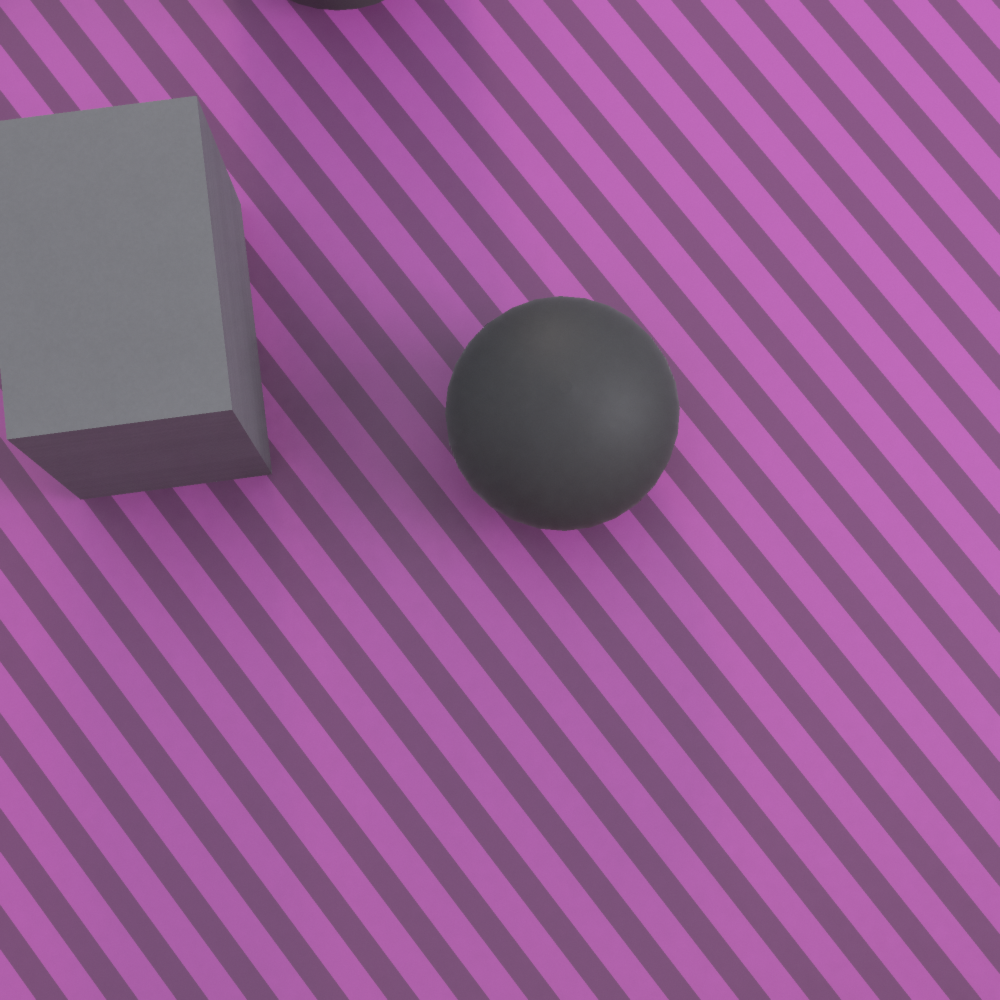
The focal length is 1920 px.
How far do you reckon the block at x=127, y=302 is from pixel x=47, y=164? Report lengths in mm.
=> around 28 mm
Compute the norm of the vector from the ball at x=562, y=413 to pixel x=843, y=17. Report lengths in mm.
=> around 117 mm
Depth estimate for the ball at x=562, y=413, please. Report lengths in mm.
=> around 331 mm
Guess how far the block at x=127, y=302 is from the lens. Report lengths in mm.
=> around 320 mm
